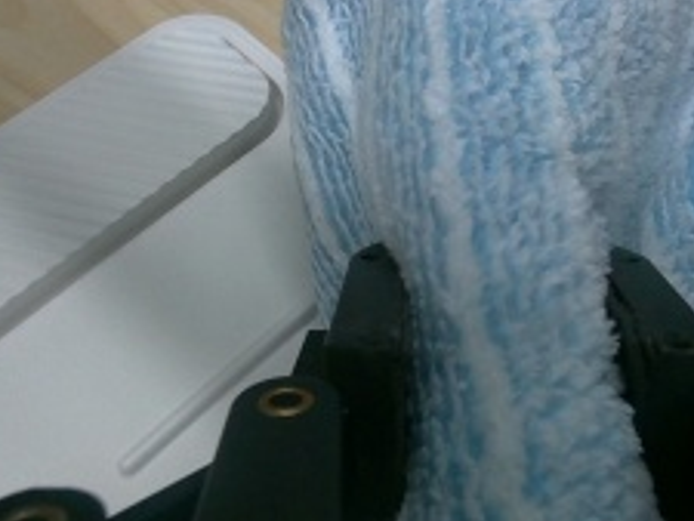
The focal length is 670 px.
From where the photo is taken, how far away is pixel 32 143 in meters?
0.161

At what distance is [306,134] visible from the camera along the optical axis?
111 mm

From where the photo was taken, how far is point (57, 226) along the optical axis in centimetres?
14.8

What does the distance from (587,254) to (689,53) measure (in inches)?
1.60

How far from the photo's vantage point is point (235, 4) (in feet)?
0.646

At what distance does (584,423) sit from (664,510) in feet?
0.047

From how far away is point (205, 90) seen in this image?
0.160 meters

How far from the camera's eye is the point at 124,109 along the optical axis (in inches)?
6.33

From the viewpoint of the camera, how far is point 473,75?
0.272 ft

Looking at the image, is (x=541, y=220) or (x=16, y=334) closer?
(x=541, y=220)

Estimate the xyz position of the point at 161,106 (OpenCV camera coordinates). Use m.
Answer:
(-0.042, -0.035, 0.159)

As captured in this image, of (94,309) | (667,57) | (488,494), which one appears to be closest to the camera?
(488,494)

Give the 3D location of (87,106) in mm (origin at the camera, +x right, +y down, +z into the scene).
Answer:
(-59, -36, 163)

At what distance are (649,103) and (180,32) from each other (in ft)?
0.397

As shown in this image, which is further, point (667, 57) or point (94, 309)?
point (94, 309)

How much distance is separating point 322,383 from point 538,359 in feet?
0.077

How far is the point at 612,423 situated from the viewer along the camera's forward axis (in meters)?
0.068

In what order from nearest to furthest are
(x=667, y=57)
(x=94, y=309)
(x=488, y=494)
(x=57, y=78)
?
(x=488, y=494) → (x=667, y=57) → (x=94, y=309) → (x=57, y=78)

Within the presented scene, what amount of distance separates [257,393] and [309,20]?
6.4 cm

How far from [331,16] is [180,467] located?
7.9 centimetres

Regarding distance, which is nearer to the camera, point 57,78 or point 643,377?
point 643,377

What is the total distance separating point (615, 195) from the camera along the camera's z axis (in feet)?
0.287

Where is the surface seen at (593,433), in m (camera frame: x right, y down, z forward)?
(0.026, 0.018, 0.067)
